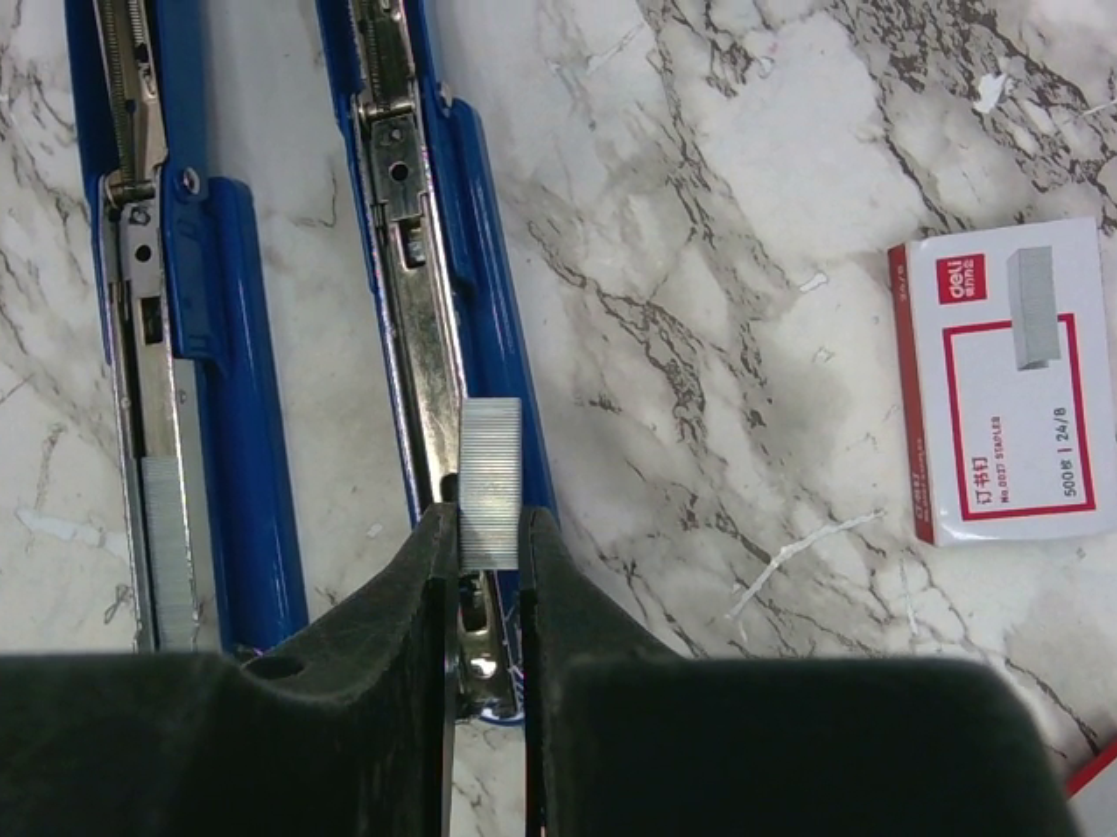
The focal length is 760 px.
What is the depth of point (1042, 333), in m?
0.162
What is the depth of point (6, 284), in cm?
20.9
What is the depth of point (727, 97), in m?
0.179
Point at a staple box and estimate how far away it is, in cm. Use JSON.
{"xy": [1011, 387], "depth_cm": 16.3}
